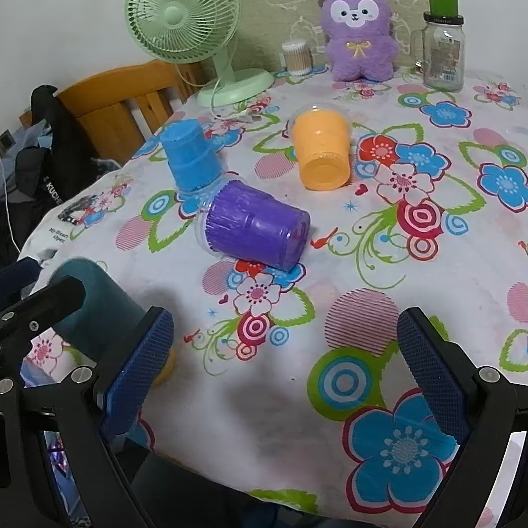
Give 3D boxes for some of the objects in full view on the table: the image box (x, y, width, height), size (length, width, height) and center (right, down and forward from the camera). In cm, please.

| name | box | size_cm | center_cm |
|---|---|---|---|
| purple cup | [203, 180, 108, 91] | [7.6, 5.1, 6.8] | [-0.3, -2.1, 25.8] |

